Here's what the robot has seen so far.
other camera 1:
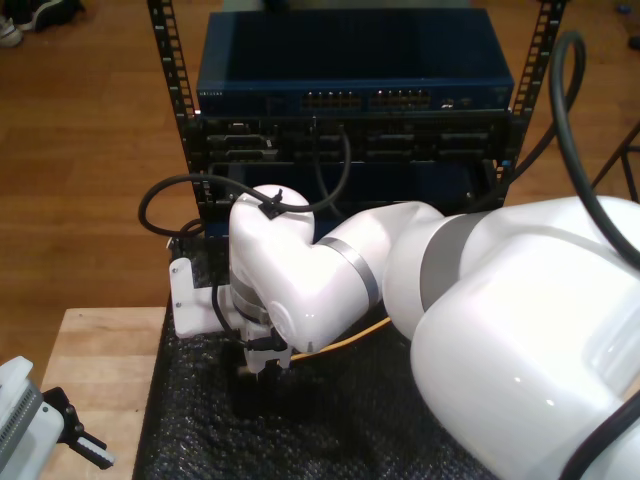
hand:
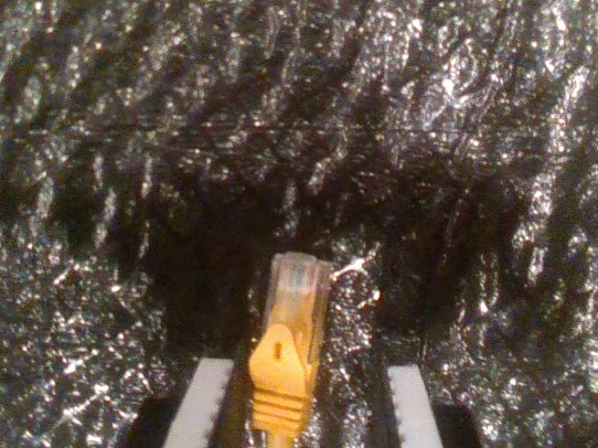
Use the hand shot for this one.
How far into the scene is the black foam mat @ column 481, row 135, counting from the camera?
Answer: 5.3 inches
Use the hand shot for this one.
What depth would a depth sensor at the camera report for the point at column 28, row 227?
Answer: 5.3 inches
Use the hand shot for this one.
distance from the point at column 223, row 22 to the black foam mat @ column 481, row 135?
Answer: 2.2 inches
